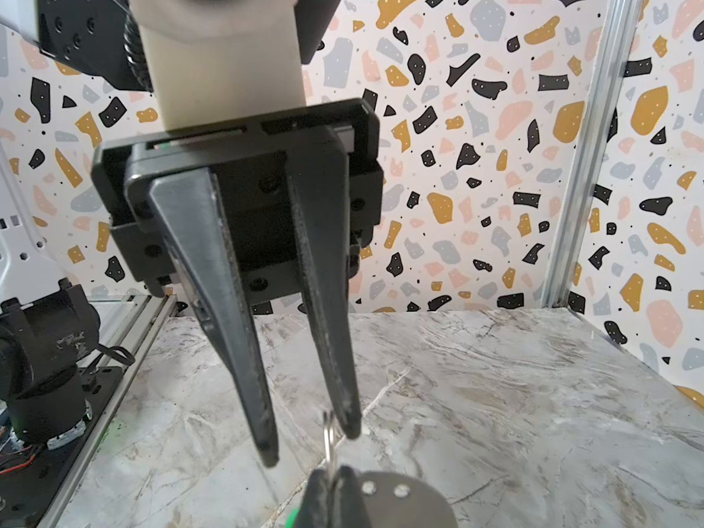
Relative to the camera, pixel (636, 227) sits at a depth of 64.9 centimetres.
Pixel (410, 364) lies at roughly 56.5 centimetres from the camera.
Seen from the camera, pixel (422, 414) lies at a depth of 47.6 centimetres.
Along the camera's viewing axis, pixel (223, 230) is 11.6 centimetres out.
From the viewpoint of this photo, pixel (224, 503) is 35.5 centimetres away.
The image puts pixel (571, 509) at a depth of 38.0 centimetres.
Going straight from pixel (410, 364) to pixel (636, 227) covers 41.6 centimetres.
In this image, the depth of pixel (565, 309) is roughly 74.9 centimetres.
